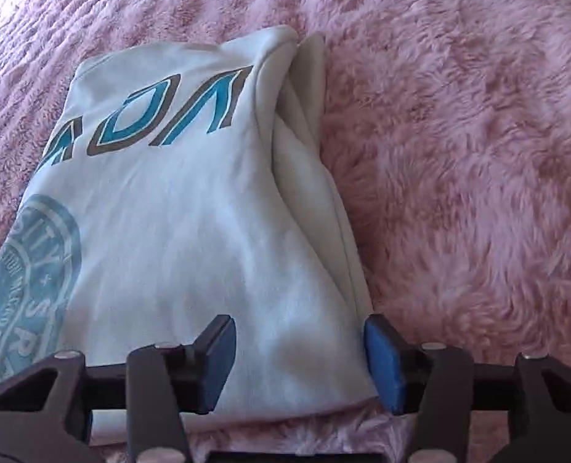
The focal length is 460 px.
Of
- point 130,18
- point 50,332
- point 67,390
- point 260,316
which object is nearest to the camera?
point 67,390

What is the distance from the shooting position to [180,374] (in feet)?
0.31

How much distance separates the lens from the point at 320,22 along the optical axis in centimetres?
33.9

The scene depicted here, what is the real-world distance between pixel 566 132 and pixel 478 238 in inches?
2.74

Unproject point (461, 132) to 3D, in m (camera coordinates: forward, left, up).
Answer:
(0.204, -0.084, 0.047)

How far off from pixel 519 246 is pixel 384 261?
55mm

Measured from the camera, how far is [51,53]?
61.7 cm

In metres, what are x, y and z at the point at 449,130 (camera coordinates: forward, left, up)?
(0.209, -0.080, 0.049)

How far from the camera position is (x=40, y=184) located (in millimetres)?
306

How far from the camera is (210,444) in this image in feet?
0.54

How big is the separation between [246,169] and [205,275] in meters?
0.06

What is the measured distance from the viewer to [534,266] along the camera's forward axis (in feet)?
0.49

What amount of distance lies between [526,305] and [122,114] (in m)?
0.29

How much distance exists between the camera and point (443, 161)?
0.20m

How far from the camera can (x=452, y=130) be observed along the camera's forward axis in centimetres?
20.7

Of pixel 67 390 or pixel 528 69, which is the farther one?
pixel 528 69

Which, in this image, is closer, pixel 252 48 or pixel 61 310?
pixel 61 310
